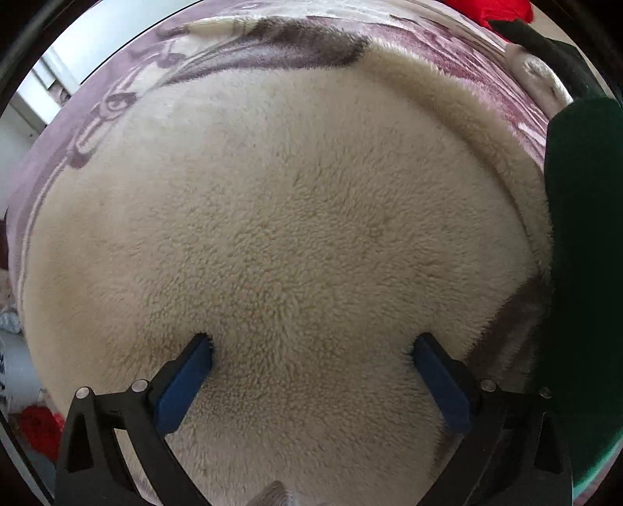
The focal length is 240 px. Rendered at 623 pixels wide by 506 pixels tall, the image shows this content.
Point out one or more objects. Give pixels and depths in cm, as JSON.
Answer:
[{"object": "fleece blanket", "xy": [292, 217], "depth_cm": 9.9}]

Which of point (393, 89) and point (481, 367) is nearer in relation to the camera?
point (481, 367)

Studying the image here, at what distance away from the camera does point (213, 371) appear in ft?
0.282

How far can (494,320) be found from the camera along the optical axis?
93mm

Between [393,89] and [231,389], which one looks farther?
[393,89]

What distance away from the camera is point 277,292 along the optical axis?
0.093 m

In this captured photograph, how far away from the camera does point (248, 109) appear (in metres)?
0.111

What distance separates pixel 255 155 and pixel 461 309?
0.123 m

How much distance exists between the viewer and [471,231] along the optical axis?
0.101m

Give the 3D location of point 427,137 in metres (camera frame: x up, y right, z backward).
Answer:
(0.071, 0.065, -0.111)

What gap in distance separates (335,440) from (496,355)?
0.301 ft

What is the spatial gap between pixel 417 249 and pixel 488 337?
6.2cm

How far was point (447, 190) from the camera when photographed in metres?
0.105

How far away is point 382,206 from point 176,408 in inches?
4.60

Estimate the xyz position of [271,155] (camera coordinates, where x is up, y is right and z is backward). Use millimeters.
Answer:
(50, -20, -104)

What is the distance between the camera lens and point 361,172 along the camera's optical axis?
104 mm

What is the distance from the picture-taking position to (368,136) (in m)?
0.109
